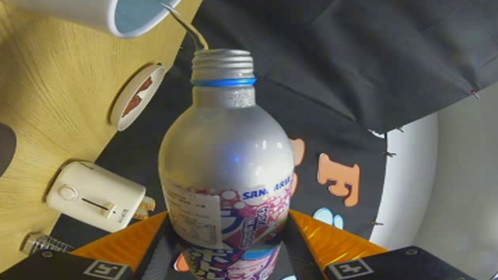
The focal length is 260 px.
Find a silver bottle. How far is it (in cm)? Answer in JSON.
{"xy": [224, 149], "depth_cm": 9.9}
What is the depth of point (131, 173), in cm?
78.4
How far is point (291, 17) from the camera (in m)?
0.795
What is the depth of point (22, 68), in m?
0.145
